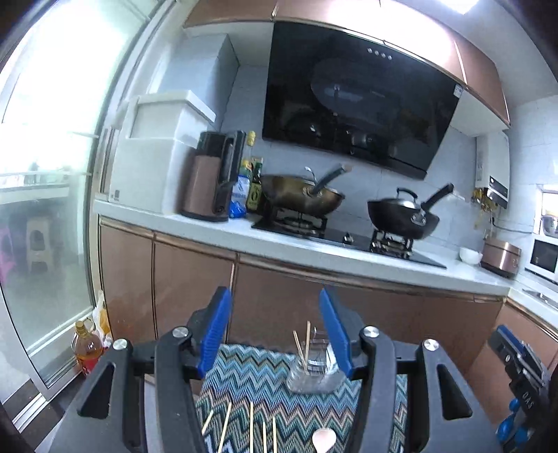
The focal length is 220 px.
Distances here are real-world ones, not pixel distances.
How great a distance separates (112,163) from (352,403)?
3.804 ft

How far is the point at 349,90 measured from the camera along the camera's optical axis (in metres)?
0.65

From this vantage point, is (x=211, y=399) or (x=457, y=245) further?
(x=457, y=245)

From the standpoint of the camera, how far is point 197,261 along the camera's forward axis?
54.5cm

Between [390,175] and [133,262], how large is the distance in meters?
1.23

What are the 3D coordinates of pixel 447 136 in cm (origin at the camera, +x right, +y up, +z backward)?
(108.2, 61.9, -92.3)

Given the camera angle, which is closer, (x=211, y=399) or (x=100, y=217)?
(x=211, y=399)

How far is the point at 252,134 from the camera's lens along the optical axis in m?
0.80

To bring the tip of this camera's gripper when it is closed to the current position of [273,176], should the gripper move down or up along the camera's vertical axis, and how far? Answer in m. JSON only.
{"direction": "up", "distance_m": 0.222}

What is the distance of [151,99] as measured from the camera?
1.573 feet

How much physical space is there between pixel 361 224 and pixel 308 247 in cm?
67.4

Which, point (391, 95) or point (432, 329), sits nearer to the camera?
point (432, 329)

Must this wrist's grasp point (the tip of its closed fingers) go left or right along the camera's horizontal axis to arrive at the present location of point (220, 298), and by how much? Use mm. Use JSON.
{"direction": "left", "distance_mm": 30}

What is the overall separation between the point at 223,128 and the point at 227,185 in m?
0.66

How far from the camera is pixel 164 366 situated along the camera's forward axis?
5.8 cm

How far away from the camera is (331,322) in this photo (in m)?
0.10

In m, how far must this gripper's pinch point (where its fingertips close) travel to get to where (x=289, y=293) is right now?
0.43

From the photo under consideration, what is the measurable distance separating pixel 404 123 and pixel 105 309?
143.2cm

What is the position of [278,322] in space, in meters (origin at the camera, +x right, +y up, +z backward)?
(0.005, -0.244, -0.561)

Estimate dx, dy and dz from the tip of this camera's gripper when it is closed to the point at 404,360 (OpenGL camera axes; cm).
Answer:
(5.3, -1.7, 6.5)

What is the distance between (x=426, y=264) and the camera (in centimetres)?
59.8

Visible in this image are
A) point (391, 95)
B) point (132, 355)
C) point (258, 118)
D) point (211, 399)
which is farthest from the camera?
point (258, 118)

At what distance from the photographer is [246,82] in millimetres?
967

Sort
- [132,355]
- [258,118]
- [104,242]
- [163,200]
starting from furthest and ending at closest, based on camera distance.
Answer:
1. [258,118]
2. [104,242]
3. [163,200]
4. [132,355]

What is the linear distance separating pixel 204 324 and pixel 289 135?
1.01m

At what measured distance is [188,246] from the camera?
538mm

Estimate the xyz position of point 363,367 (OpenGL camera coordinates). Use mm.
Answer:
(33, -50, -65)
